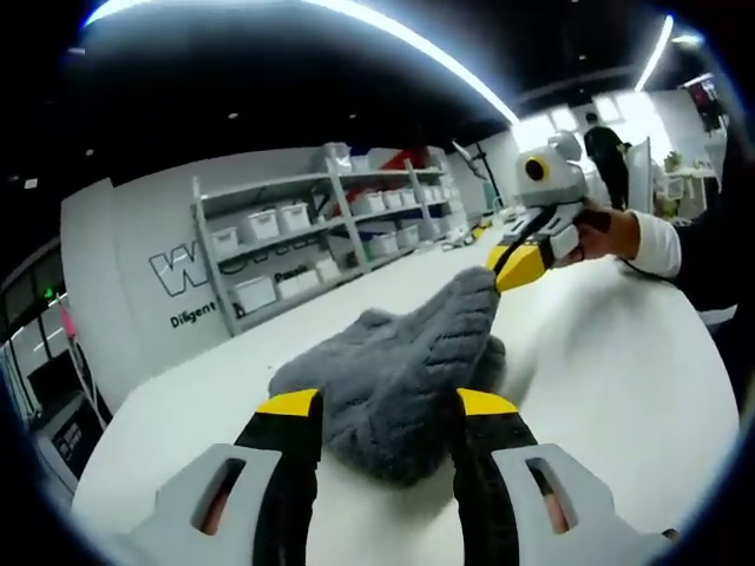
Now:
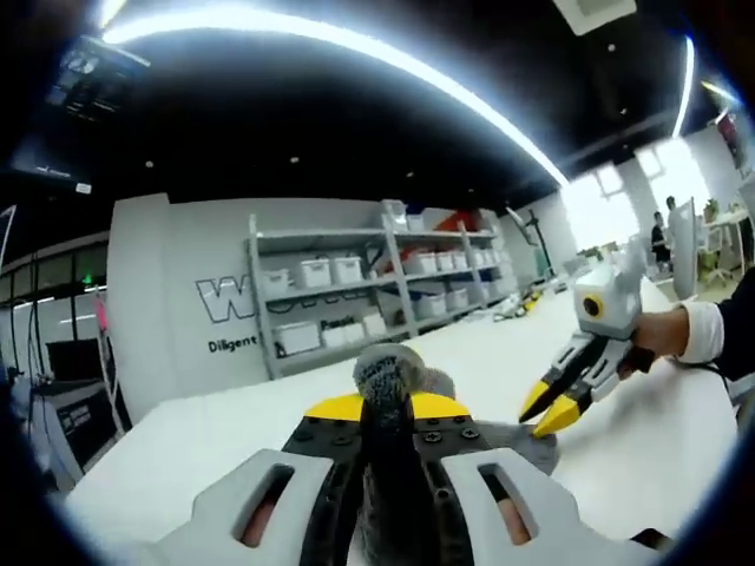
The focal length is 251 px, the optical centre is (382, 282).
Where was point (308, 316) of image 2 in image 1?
[261, 271]
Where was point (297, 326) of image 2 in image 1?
[252, 282]
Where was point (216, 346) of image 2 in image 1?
[178, 320]
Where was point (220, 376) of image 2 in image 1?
[187, 350]
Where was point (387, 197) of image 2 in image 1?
[330, 141]
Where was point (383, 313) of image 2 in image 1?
[335, 256]
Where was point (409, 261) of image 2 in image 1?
[357, 202]
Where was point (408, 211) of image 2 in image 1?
[353, 153]
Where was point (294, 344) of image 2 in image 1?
[251, 302]
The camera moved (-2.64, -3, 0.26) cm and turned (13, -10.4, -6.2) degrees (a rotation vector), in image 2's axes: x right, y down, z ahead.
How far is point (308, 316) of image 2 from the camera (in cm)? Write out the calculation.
Same point in image 1: (261, 271)
Lens distortion: too large to triangulate
Estimated depth ≈ 268.5 cm
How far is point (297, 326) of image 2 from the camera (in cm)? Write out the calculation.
Same point in image 1: (252, 282)
Lens distortion: too large to triangulate
Estimated depth ≈ 221.6 cm
